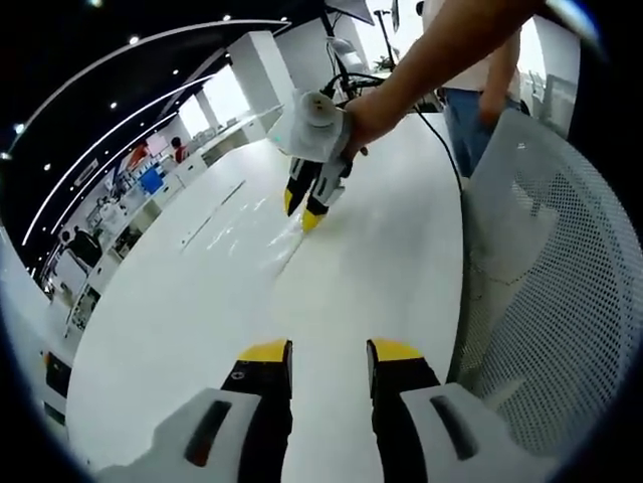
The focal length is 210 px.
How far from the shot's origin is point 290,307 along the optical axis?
255 mm

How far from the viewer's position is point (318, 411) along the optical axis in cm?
15.8

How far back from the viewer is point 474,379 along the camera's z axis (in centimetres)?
12.9

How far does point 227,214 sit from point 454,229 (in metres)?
0.507

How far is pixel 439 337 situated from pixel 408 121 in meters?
0.709

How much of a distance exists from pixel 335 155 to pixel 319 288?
0.163 m

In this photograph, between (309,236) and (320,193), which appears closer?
(320,193)

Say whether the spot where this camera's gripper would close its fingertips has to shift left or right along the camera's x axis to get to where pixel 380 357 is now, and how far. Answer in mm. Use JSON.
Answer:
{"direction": "right", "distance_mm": 26}

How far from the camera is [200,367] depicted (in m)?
0.221

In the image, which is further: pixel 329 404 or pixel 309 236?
pixel 309 236

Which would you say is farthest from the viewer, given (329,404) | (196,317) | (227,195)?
(227,195)

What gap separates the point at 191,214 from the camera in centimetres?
63.9

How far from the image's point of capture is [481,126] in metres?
0.462

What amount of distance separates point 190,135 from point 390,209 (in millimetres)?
7255

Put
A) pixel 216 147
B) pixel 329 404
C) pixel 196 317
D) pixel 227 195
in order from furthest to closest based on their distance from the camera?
pixel 216 147
pixel 227 195
pixel 196 317
pixel 329 404

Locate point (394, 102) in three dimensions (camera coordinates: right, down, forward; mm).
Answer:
(78, -170, 206)

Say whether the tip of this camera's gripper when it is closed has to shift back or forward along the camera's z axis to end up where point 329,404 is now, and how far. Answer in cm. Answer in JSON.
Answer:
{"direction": "forward", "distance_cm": 3.6}

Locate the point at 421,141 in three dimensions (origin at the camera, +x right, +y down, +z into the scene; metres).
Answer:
(0.242, -0.270, 0.476)

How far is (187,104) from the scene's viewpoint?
4.404m

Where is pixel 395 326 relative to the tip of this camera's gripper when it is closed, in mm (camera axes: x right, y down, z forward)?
(70, 32, 74)

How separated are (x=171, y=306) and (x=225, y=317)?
176 mm

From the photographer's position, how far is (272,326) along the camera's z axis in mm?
243

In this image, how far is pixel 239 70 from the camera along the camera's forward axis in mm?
3377

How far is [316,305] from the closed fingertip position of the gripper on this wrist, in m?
0.124

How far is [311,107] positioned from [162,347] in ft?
1.423

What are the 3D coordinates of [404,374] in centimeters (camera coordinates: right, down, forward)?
(3.0, 5.1, 7.0)

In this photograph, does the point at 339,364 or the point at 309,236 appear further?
the point at 309,236
